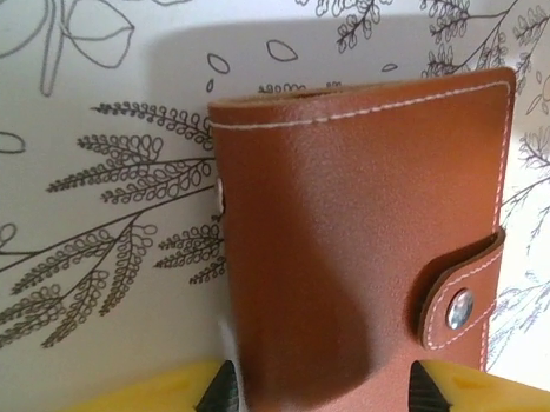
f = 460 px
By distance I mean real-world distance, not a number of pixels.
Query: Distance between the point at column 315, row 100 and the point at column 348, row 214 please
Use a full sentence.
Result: The 3D distance between the point at column 315, row 100 and the point at column 348, row 214 comes to 21 millimeters.
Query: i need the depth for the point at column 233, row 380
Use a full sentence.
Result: Seen from the camera, the point at column 233, row 380 lies at a depth of 89 millimeters.
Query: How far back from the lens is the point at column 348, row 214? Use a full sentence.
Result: In this image, the depth of the point at column 348, row 214 is roughly 80 millimeters.
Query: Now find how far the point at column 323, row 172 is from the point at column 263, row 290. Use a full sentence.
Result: The point at column 263, row 290 and the point at column 323, row 172 are 23 millimeters apart.
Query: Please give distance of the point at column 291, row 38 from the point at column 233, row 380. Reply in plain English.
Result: Straight-line distance, the point at column 291, row 38 to the point at column 233, row 380: 66 millimeters.
